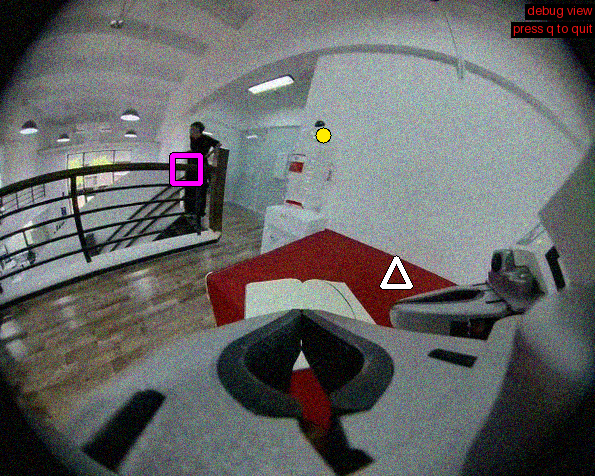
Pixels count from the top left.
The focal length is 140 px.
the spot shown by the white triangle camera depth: 0.574 meters.
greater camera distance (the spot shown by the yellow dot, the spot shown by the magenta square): The spot shown by the magenta square.
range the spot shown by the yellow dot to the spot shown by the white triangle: 0.780 meters.
